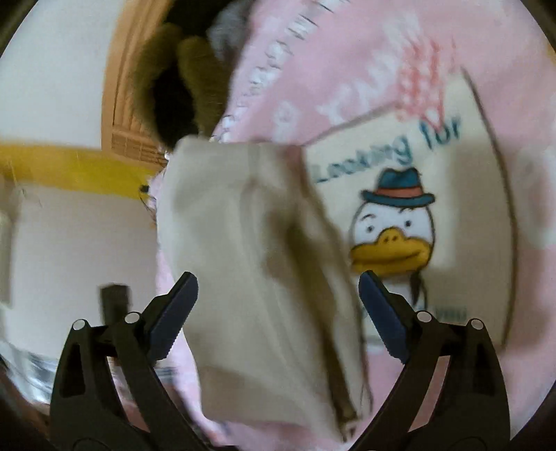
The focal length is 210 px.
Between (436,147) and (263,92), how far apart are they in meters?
0.293

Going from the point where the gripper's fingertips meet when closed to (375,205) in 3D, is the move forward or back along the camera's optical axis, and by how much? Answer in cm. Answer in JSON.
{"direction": "forward", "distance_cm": 2.5}

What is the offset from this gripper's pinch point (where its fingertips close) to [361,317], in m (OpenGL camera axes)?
(0.065, -0.042, -0.021)

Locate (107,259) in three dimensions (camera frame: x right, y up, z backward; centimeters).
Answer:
(-146.2, -35.2, -144.5)

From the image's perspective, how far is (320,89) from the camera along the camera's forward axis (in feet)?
0.703

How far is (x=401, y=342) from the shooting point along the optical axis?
2.46 inches

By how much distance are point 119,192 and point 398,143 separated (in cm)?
220.5

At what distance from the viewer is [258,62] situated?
1.195 ft

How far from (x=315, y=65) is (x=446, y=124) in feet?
0.620

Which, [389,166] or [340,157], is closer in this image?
[389,166]

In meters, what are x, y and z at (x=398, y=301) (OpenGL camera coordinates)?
(0.053, -0.036, -0.080)

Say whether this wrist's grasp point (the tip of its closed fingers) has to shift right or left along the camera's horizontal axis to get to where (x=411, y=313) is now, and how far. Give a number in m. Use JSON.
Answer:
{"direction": "right", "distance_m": 0.055}

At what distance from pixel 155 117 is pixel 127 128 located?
2.753 ft

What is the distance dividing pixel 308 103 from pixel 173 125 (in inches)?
16.82

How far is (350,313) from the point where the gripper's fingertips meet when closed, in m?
0.070

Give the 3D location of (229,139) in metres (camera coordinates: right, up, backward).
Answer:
(-0.092, 0.154, -0.399)

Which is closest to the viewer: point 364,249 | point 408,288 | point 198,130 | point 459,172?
point 459,172

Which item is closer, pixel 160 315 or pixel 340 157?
pixel 160 315

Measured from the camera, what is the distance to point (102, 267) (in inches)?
54.40

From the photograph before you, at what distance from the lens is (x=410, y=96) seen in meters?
0.131

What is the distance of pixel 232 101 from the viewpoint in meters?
0.425

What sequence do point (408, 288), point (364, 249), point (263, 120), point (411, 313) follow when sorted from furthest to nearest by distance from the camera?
point (263, 120) > point (364, 249) > point (408, 288) > point (411, 313)

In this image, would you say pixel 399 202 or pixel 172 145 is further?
pixel 172 145

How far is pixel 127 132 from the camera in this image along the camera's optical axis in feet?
3.419

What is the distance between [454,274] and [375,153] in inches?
4.30

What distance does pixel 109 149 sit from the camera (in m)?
1.145

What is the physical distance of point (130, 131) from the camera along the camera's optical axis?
1.042 metres
